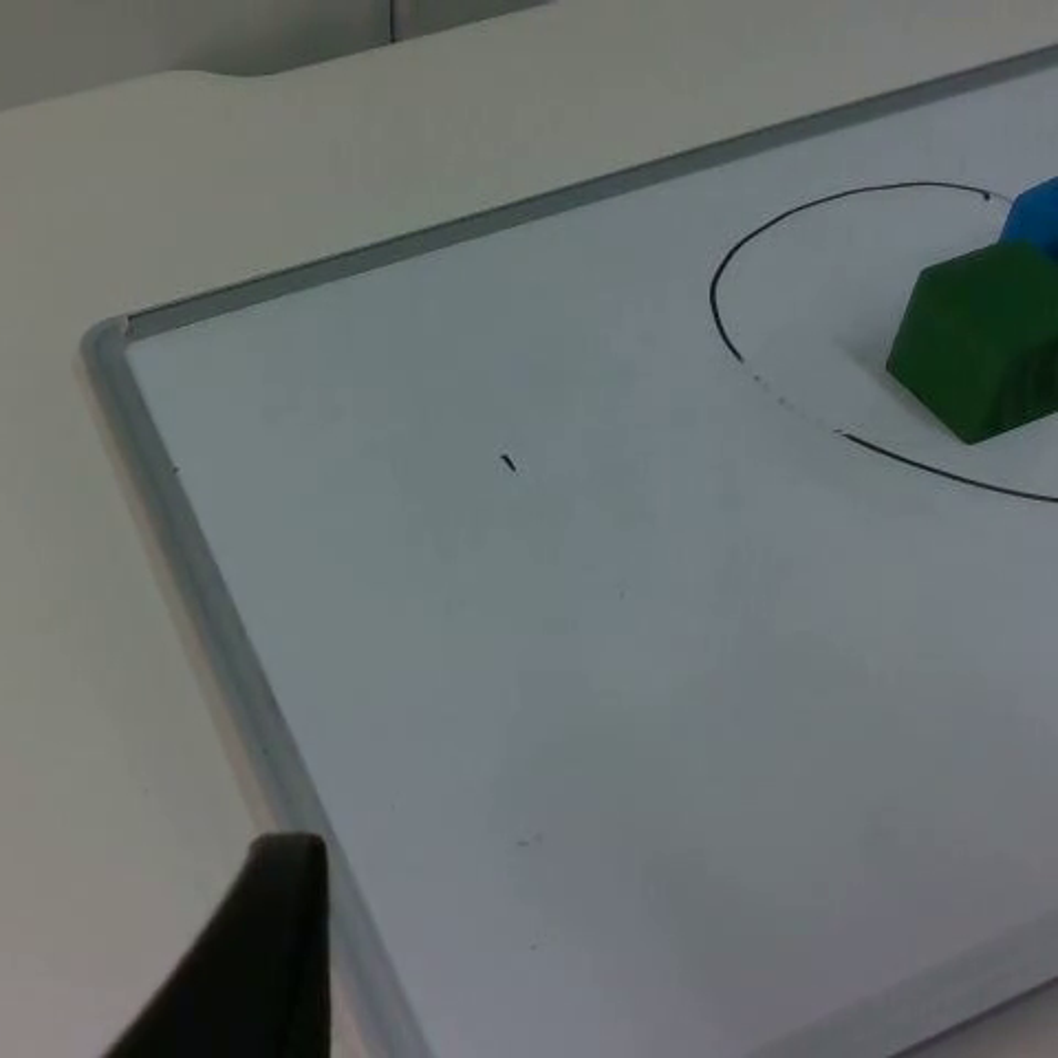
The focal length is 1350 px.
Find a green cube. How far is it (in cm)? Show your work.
Position in the image: (981, 340)
Edges: (972, 252), (972, 444)
Size in pixels = 444 − 252 = 192 px
True size ≈ 7.1 cm
Depth = focal length × true size ÷ size in pixels = 1350 × 7.1 ÷ 192 = 49.9 cm
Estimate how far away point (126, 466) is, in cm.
53.5
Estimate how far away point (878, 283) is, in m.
0.58
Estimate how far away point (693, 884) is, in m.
0.41
